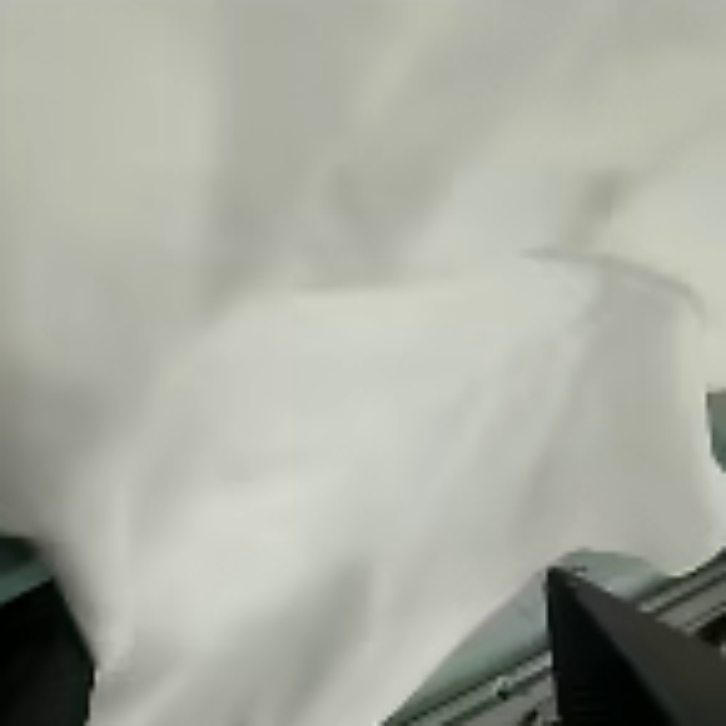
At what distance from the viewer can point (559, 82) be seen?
0.542 feet

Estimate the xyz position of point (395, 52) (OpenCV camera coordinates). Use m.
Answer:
(0.004, -0.036, 0.139)

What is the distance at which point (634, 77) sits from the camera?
0.176 meters

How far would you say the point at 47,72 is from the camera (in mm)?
108

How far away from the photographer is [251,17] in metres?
0.120

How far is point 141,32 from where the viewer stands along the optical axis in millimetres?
113

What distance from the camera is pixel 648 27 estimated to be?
17.0 cm

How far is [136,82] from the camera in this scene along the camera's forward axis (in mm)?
116

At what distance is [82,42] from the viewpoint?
0.109 meters

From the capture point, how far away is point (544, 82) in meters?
0.163
